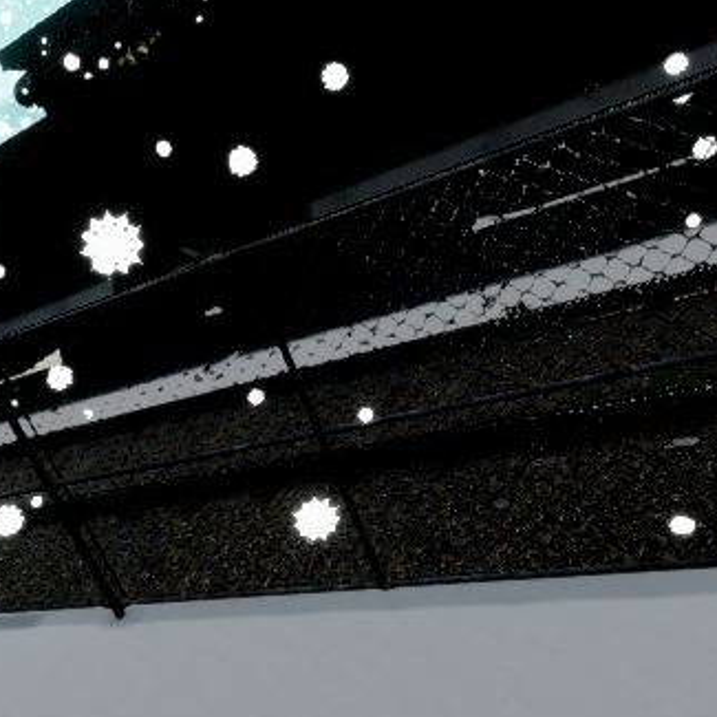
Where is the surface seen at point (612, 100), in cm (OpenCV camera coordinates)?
(242, -252, 753)

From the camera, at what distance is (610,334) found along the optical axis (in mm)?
6158

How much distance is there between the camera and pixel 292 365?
361 centimetres

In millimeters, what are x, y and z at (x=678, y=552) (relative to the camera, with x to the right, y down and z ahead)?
(1506, 952, 3675)

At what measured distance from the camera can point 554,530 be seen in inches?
161

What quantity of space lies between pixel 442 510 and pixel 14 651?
328 centimetres

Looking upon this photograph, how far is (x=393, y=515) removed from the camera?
15.4ft

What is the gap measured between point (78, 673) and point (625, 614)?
3.35m

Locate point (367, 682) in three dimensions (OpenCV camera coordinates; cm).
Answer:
(2, 170, 369)

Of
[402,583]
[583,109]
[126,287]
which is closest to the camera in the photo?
[402,583]

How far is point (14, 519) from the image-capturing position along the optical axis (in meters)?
3.38

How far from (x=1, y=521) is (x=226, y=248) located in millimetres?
6483

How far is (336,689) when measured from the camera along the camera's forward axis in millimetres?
3739

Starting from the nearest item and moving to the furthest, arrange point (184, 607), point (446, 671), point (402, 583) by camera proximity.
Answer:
point (446, 671), point (402, 583), point (184, 607)

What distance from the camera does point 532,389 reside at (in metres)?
3.34

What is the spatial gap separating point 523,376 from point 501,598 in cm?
251

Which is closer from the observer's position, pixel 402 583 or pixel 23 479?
pixel 402 583

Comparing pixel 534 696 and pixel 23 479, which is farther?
pixel 23 479

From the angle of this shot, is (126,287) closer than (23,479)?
No

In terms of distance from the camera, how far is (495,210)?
27.3 ft

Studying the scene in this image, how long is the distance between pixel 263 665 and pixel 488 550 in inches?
58.0

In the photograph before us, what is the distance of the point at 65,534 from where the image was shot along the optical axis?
6148mm

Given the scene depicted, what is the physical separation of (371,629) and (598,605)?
1.17 metres
